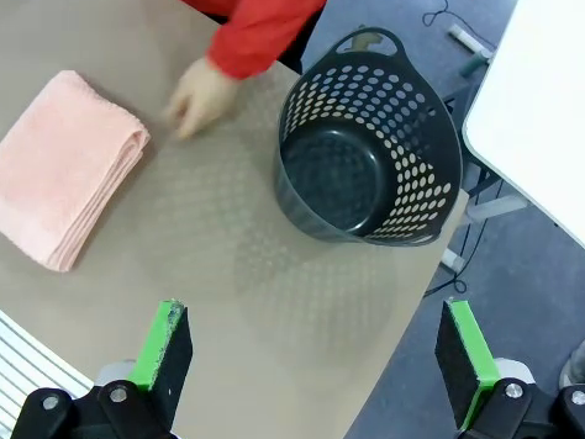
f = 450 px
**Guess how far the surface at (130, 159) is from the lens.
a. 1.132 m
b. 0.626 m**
b

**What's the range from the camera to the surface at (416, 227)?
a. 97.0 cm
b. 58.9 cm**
b

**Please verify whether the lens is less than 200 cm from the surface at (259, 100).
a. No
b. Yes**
b

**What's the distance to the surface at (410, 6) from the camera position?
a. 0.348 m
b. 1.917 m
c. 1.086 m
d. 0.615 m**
b

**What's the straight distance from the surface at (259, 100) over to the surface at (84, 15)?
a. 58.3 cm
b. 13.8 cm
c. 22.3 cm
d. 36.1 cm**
d

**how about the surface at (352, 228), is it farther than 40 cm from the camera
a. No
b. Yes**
b

